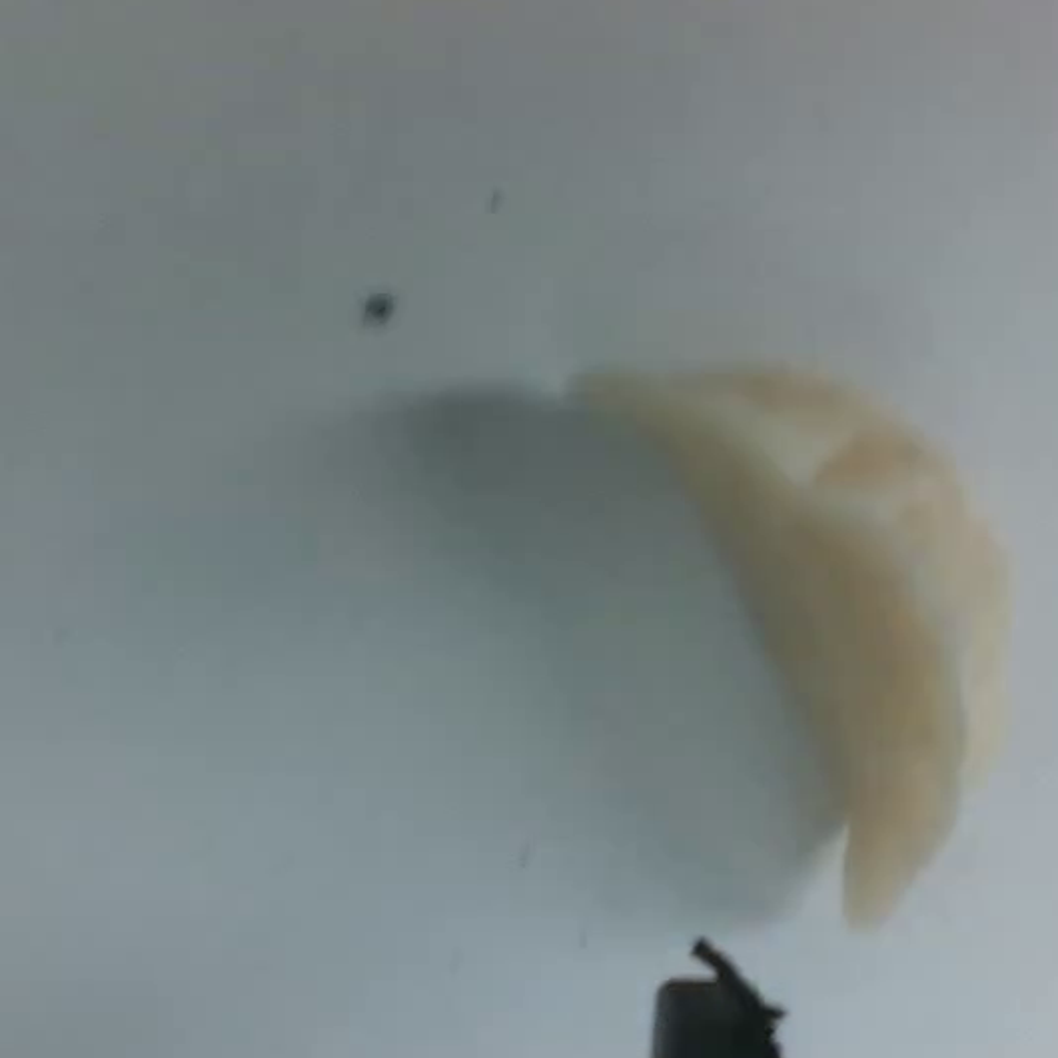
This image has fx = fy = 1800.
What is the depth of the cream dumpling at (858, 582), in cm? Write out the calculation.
Actual span ≈ 2.6 cm
Edges: (762, 632), (982, 518)
Apparent span = √((982 - 762)² + (632 - 518)²) = 248 px
Depth = focal length · actual span / apparent span = 1800 · 2.6 / 248 = 18.9 cm
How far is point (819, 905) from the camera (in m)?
0.19
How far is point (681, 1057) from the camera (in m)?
0.10
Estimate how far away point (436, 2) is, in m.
0.17
